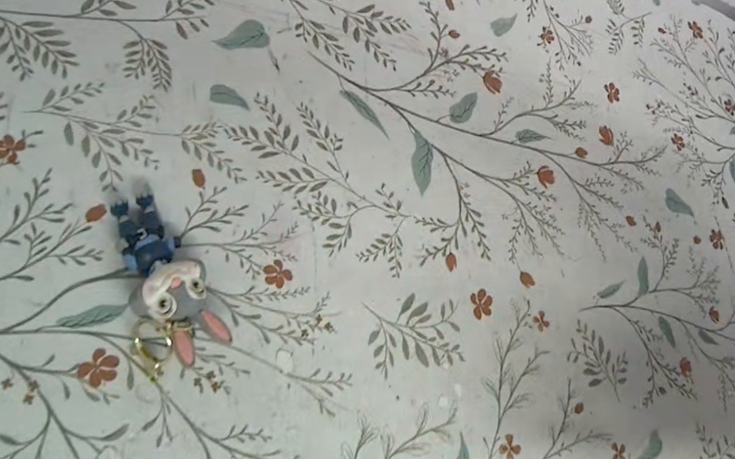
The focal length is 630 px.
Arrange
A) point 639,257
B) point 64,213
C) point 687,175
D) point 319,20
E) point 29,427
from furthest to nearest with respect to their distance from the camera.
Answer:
point 687,175, point 639,257, point 319,20, point 64,213, point 29,427

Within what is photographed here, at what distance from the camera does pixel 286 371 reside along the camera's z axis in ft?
1.15

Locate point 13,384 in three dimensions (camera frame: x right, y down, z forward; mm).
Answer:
(-149, 60, 308)

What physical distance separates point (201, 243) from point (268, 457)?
107 mm

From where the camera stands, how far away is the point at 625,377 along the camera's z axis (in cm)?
42.2

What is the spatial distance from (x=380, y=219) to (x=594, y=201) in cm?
17.4

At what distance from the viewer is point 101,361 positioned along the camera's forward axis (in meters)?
0.32

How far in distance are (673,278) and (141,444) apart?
36.9cm

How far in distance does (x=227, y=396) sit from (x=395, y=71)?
213 mm

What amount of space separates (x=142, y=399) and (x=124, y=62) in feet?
0.54

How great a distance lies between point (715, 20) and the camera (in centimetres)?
56.3

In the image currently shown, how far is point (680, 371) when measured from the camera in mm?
440

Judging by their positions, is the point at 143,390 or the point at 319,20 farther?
the point at 319,20

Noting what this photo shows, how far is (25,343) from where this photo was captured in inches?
12.36

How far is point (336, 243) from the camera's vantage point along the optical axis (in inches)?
14.78

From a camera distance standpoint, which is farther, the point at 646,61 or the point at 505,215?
the point at 646,61

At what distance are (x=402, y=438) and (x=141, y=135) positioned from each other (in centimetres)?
20.8

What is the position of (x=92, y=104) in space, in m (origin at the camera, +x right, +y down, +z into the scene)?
(-0.140, -0.064, 0.349)

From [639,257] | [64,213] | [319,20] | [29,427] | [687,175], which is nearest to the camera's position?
[29,427]

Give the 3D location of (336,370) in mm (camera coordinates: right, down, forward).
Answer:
(-14, 70, 358)

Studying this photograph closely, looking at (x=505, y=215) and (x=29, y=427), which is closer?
(x=29, y=427)

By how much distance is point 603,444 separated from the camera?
0.40 metres

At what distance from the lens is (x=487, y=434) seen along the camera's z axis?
378 millimetres
